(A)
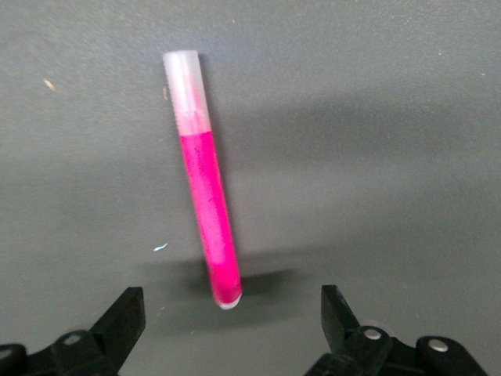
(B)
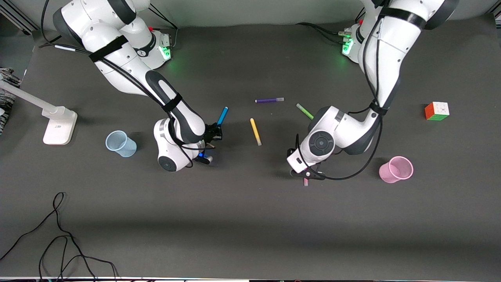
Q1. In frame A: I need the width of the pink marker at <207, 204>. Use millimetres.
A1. 16 mm.

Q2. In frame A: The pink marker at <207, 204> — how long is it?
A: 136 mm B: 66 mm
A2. A

